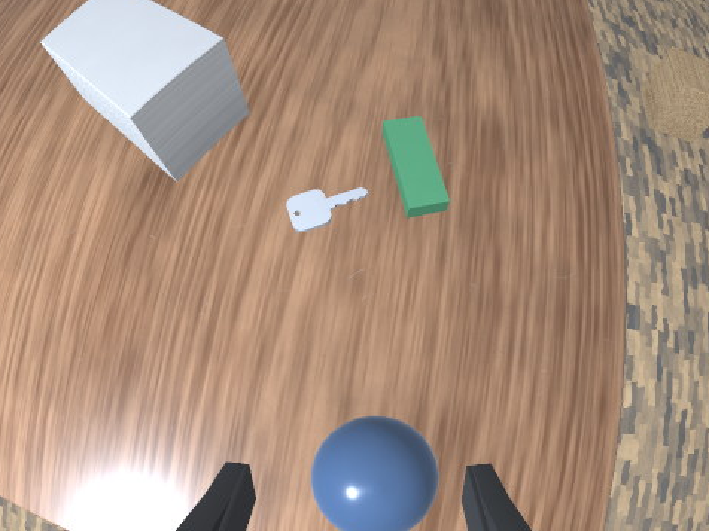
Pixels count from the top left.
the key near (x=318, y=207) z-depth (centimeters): 29.4
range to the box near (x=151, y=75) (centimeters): 24.0
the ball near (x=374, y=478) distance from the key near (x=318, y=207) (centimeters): 17.7
